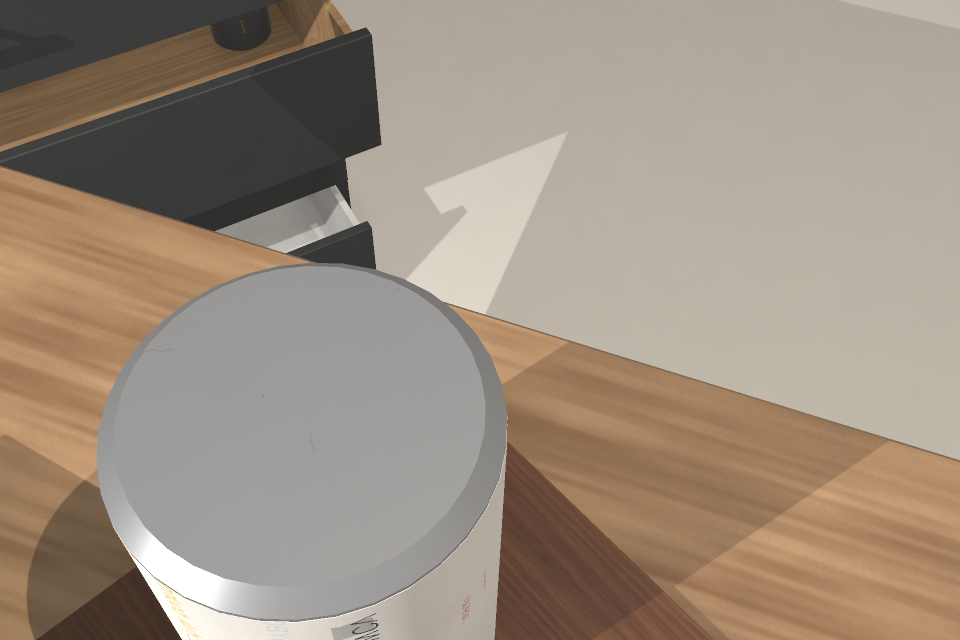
How far do you reckon the can near 311,461 is from point 330,550? [m] Number only.
0.017

What distance is the can near 311,461 from the camera at? [m] Number only.
0.191

Which sits closer to the camera, point 330,550 or point 428,229, in this frame?
point 330,550

Estimate depth: point 216,566. [m] Number only.
0.180

Estimate the camera's range to point 503,591. [m] Number only.
0.293

